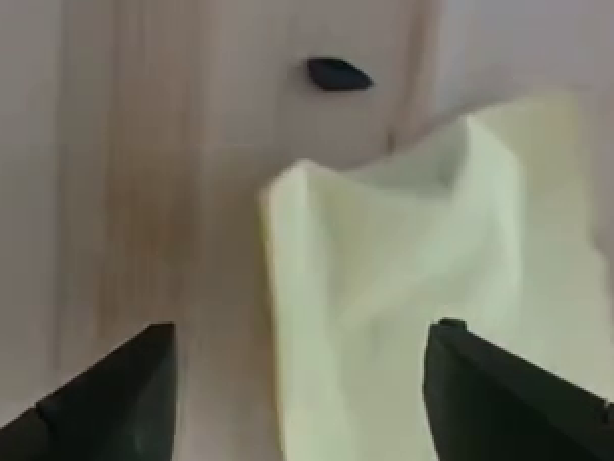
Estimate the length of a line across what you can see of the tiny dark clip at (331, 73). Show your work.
True size ~ 1.2 cm
Edges: (303, 73), (366, 73)
Apparent size = 366 - 303 = 63 px
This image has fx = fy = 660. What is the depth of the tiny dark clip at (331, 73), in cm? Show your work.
Depth = focal length * true size / apparent size = 660 * 1.2 / 63 = 12.6 cm
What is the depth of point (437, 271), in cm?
12.9
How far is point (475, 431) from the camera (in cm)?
9.3
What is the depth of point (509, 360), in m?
0.092
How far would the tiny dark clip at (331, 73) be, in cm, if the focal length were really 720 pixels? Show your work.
Depth = focal length * true size / apparent size = 720 * 1.2 / 63 = 13.7 cm
